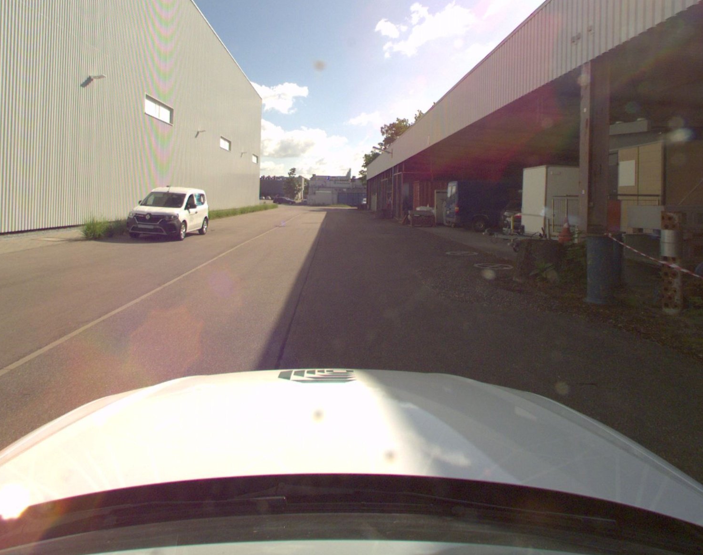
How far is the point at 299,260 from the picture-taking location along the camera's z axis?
11.3 metres

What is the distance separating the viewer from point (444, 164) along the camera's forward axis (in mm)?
45743

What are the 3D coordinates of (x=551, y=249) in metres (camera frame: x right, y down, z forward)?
(3.35, -0.52, 8.23)

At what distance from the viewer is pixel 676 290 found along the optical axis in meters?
6.42

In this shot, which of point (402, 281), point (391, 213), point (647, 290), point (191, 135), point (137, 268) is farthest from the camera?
point (391, 213)

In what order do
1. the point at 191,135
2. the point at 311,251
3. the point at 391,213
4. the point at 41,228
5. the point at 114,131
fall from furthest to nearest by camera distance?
the point at 391,213 → the point at 191,135 → the point at 114,131 → the point at 41,228 → the point at 311,251

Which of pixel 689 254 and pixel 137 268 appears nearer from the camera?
pixel 689 254

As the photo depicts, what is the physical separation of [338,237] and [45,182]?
10526 mm

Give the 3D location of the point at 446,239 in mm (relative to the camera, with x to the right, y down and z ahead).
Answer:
(3393, -1465, 17399)

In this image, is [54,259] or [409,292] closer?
[409,292]

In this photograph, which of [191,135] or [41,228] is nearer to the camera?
[41,228]

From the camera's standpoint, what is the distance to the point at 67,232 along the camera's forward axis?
15.3m

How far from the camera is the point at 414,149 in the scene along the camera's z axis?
24.7 meters

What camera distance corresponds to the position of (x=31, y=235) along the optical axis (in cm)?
1361

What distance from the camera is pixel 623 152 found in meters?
10.5

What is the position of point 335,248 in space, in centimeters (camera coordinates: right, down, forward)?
(-56, -92, 1413)

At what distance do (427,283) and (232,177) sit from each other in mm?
38160

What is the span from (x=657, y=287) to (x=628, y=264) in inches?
50.4

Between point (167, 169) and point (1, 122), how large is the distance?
1376 cm

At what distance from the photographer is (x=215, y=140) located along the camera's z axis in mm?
35988

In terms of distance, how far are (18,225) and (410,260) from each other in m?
12.1

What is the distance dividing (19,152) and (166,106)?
13.4 m

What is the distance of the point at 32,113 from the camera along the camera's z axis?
1337 centimetres
